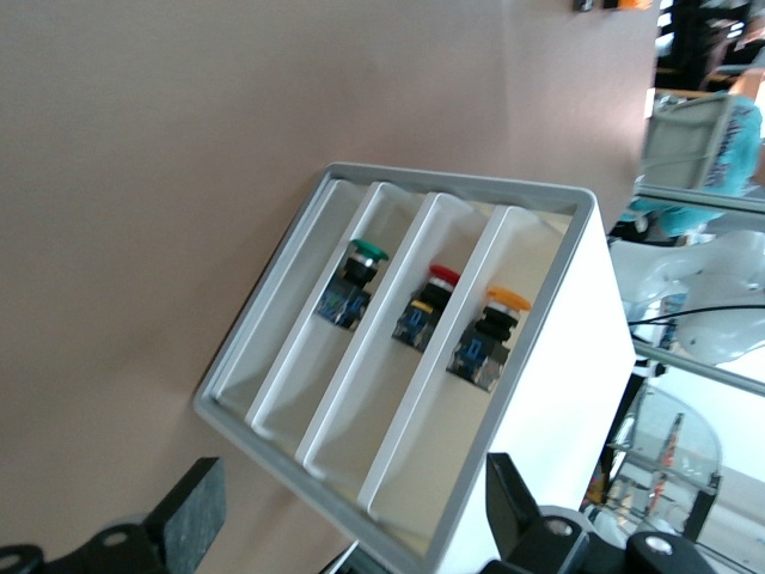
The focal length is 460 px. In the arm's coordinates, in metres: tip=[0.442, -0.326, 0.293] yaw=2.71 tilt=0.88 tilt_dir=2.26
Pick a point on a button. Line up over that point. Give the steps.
Button: pixel (489, 336)
Going straight down, the gripper lands at: (82, 267)
Error right in the image ~ 0.200 m
Error up in the image ~ -0.057 m
Image right, in the arm's axes = (cos(yaw), sin(yaw)) = (cos(2.71), sin(2.71)) = (-0.908, 0.418)
Image up, in the arm's axes = (-sin(yaw), cos(yaw)) = (-0.418, -0.908)
Move = error right * image right + error up * image up = 0.200 * (-0.908, 0.418) + (-0.057) * (-0.418, -0.908) = (-0.158, 0.135) m
Target = tip + move = (0.442, -0.326) + (-0.158, 0.135) = (0.284, -0.191) m
Distance to move = sqrt((-0.158)**2 + 0.135**2) = 0.208 m
Lined up to begin with (within 0.02 m)? 0.208 >= 0.02, so no
